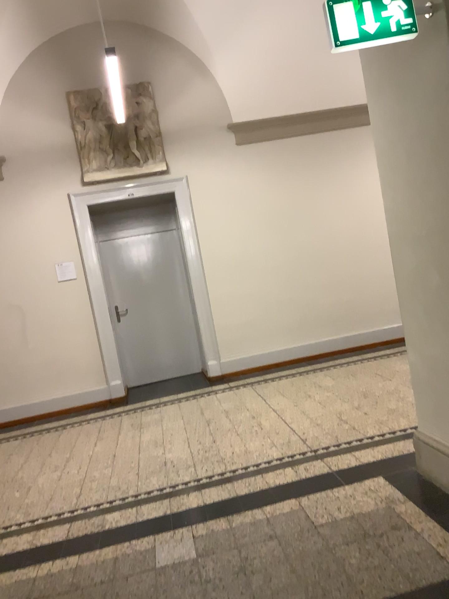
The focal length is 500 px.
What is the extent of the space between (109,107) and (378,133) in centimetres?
256

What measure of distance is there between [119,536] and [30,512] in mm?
849

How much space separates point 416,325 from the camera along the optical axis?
268 cm

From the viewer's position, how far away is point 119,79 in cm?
411

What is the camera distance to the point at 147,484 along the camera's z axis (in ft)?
10.9

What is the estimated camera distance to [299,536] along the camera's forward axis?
94.3 inches

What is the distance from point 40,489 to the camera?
3580 mm

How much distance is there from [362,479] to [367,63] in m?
2.26

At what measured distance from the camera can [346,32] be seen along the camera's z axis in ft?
6.88

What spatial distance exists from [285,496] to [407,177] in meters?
1.83

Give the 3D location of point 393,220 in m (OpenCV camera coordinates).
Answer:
(0.89, -0.38, 2.60)

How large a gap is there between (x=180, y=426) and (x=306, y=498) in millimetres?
1901

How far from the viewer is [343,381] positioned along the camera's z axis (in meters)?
4.98

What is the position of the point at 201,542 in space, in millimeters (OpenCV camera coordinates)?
(-111, 1247, 2490)

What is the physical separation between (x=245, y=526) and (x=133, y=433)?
214 centimetres

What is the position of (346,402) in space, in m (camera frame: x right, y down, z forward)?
(1.05, 0.94, 4.28)

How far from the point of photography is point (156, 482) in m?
3.32

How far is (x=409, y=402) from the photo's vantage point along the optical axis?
4070 millimetres
